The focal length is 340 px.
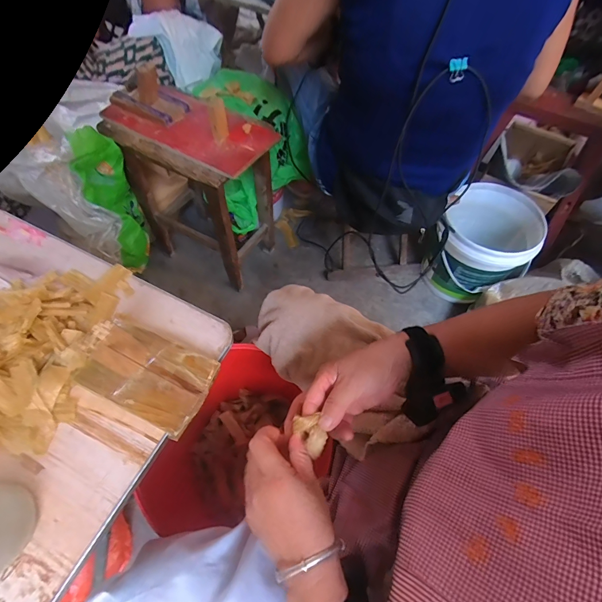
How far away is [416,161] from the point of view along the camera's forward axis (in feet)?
2.200

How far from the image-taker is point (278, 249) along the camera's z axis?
111.2 centimetres

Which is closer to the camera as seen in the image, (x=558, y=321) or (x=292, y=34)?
(x=558, y=321)

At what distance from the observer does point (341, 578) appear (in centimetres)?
26.8

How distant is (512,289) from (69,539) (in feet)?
3.175

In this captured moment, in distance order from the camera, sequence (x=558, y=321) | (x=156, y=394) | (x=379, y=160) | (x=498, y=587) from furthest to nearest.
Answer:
(x=379, y=160) → (x=156, y=394) → (x=558, y=321) → (x=498, y=587)

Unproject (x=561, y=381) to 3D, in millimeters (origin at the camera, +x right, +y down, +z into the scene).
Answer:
(195, 60, 250)

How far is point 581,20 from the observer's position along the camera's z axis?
120.0cm

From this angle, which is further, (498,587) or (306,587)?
(306,587)

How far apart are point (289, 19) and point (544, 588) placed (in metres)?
0.725

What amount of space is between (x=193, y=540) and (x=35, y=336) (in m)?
0.299

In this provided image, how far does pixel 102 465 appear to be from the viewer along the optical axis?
13.88 inches

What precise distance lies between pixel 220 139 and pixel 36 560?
68.5 cm

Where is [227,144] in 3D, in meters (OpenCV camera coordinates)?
(-0.149, -0.317, 0.690)

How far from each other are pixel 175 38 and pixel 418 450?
3.544 feet

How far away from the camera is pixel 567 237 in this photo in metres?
1.203

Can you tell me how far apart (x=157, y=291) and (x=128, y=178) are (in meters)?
0.520

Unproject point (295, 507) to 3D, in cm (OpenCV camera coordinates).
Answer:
(-0.4, 17.4, 28.1)

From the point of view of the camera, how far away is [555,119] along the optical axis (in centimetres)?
86.2

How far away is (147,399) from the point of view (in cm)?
37.0

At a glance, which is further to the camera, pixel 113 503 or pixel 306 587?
pixel 113 503

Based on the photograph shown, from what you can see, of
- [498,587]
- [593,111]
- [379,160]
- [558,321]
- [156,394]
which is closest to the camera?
[498,587]

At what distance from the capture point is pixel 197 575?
1.110ft
